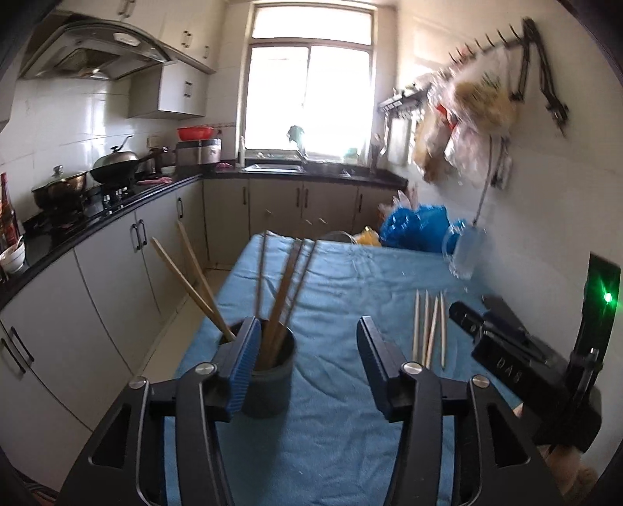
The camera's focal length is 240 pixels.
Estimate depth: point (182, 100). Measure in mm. I'd say 1294 mm.
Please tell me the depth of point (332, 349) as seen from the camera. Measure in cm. Roughly 35 cm.
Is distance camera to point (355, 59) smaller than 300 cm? Yes
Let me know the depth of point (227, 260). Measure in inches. It's about 70 in away.
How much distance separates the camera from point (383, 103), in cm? 150 cm from the camera.
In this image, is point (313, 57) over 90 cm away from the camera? Yes
